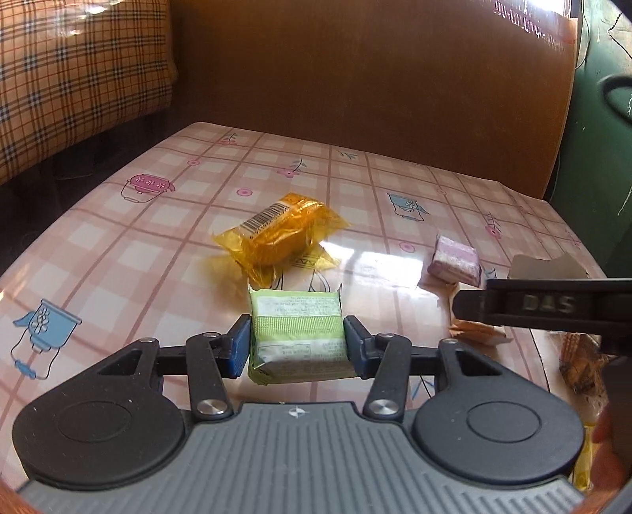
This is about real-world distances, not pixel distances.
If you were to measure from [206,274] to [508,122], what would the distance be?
1129mm

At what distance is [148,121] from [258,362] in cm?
91.7

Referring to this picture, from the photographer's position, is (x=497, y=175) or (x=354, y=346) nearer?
(x=354, y=346)

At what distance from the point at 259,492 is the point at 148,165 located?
1.375 feet

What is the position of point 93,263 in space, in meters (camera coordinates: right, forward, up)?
(-0.187, 0.207, -0.015)

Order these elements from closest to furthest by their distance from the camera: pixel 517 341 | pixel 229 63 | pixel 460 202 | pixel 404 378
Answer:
pixel 404 378 → pixel 517 341 → pixel 460 202 → pixel 229 63

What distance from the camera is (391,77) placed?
0.835 metres

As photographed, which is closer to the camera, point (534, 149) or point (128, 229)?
point (128, 229)

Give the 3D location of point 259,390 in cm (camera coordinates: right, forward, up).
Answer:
(-2.6, 15.3, -8.3)

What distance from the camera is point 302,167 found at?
0.401 meters

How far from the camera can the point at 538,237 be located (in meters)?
0.358

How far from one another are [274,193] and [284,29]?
0.840 metres

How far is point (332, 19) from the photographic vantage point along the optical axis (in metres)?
0.758

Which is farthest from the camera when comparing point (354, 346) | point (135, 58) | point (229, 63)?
point (229, 63)

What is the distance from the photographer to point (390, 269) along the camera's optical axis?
257 millimetres

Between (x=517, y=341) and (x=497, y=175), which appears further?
(x=497, y=175)

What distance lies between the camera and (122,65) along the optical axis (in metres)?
0.516

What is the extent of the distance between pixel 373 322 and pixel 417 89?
933 mm

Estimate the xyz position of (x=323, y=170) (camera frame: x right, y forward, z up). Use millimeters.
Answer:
(27, 401, 109)

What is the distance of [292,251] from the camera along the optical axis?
248 mm

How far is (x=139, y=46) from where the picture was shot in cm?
53.8

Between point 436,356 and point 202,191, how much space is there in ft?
0.985

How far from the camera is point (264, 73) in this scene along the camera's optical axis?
902 mm
